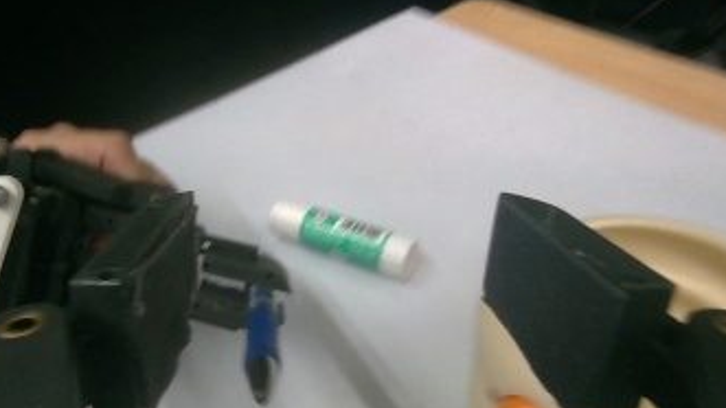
With respect to the blue pen seen at (x=262, y=354), where is the glue stick seen at (x=356, y=240) in depth from the camera: closer or farther?
farther

For grasp planning: is the width of the glue stick seen at (x=356, y=240) more than 6 cm? (yes/no)
No.

In this photo, which way must the blue pen seen at (x=262, y=354) travel vertically to reach the glue stick seen at (x=356, y=240): up or down?
up

